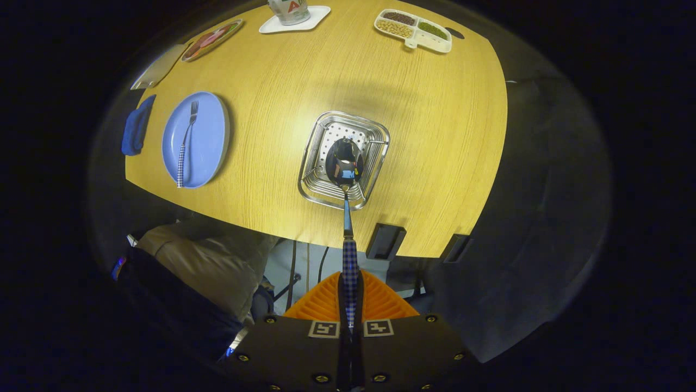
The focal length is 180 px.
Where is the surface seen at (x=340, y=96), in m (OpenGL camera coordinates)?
(-0.018, 0.183, -0.221)

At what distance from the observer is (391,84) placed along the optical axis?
212 millimetres

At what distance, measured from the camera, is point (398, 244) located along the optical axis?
0.310 metres

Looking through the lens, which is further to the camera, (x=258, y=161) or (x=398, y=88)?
(x=258, y=161)

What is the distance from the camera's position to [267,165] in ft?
0.845

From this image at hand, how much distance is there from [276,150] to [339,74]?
0.565 feet

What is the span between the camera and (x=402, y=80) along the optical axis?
20.8 centimetres

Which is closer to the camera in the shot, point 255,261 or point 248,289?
point 248,289

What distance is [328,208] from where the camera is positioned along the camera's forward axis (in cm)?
29.0

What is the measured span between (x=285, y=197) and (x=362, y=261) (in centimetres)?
119.6

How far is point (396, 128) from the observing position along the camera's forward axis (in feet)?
0.791

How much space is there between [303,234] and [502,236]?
1.295 feet

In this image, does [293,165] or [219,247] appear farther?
[219,247]

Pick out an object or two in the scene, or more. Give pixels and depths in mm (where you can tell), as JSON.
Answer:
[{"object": "plate", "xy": [212, 136], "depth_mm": 222}, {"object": "wire cutlery holder", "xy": [330, 136]}]

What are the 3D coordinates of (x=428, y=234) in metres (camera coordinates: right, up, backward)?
(0.149, -0.071, -0.322)

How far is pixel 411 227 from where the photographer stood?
0.313 meters

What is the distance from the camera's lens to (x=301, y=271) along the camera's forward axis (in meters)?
1.327

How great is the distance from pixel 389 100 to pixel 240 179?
284mm
